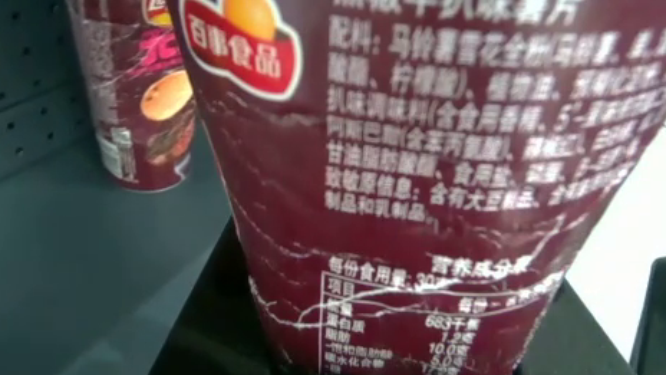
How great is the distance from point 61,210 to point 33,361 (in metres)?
0.113

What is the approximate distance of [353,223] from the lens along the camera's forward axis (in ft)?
0.159

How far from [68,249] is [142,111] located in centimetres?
10.6

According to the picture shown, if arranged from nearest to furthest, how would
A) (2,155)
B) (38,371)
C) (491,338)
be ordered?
(491,338), (38,371), (2,155)

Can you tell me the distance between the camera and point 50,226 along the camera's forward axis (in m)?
0.327

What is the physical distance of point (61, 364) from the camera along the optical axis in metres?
0.267

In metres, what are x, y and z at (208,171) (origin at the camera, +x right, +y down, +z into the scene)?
(-0.103, -0.014, 0.396)

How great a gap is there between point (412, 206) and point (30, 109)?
1.208 ft

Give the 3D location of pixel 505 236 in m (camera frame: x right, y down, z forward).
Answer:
(0.017, 0.005, 0.048)

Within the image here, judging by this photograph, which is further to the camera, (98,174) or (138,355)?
(98,174)

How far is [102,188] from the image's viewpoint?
359 mm

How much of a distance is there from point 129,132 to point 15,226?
102mm

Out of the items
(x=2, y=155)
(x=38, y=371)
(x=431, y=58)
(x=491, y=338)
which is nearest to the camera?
(x=431, y=58)

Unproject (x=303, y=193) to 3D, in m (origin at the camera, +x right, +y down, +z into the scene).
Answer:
(-0.003, 0.001, 0.048)

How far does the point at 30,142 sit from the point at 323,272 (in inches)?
14.58

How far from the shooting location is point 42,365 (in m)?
0.264

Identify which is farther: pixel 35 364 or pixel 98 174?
pixel 98 174

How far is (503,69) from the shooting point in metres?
0.037

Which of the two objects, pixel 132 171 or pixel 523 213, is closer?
pixel 523 213

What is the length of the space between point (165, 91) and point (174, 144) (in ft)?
0.152

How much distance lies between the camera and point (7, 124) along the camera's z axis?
326 millimetres

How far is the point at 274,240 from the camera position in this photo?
0.055 meters

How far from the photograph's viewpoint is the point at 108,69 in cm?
28.4
